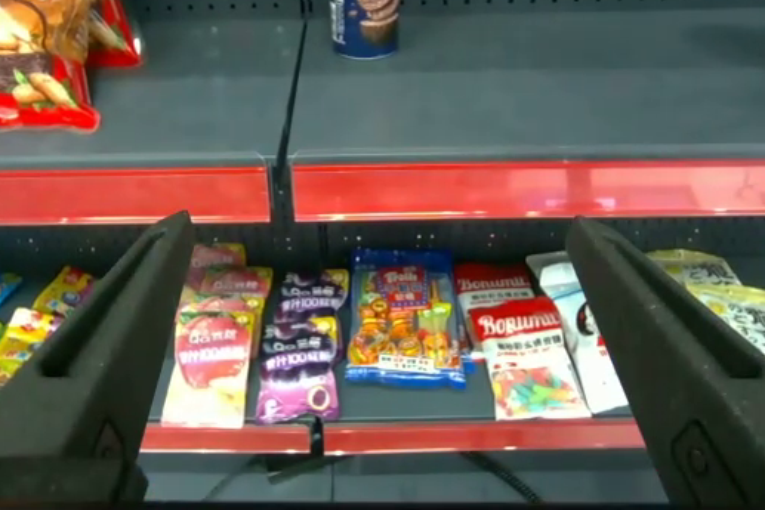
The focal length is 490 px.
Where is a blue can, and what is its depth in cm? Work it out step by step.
Pixel: (355, 37)
Edges: (332, 18), (397, 18)
Span in the image = 397 - 332 = 65 px
Physical span ≈ 6.1 cm
Depth = focal length · physical span / span in the image = 490 · 6.1 / 65 = 46.0 cm
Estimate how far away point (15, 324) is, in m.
0.73
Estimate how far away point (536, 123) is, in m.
0.37
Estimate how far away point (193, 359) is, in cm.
66.6
